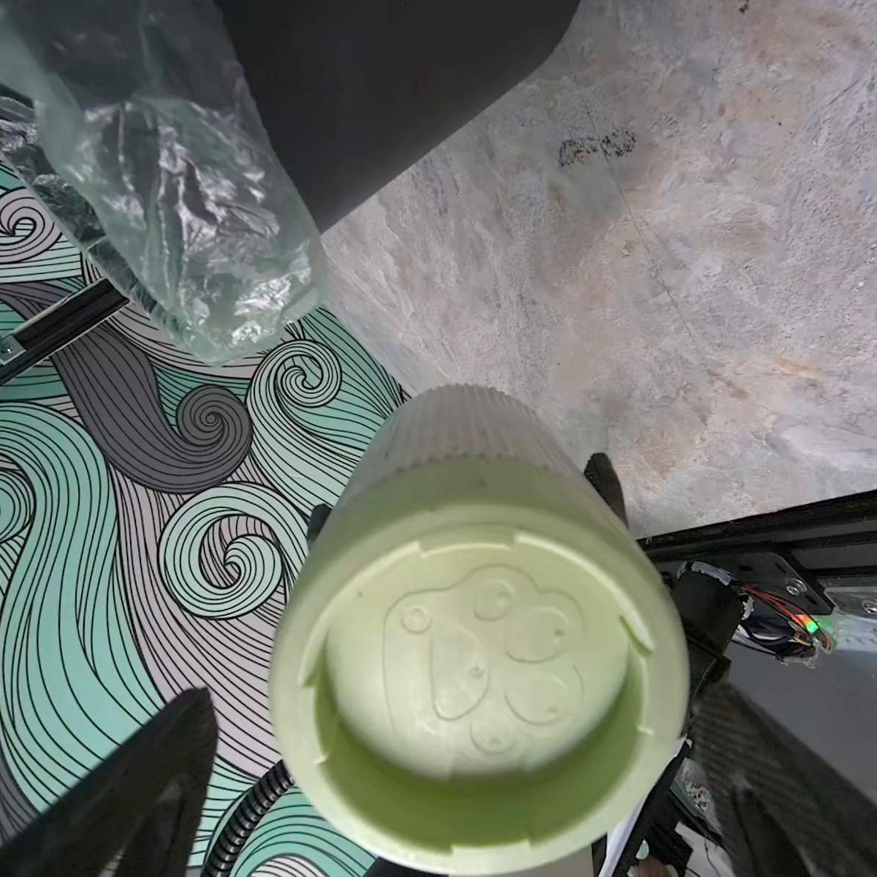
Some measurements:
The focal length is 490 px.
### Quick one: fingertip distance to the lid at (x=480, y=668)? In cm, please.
1.1 cm.

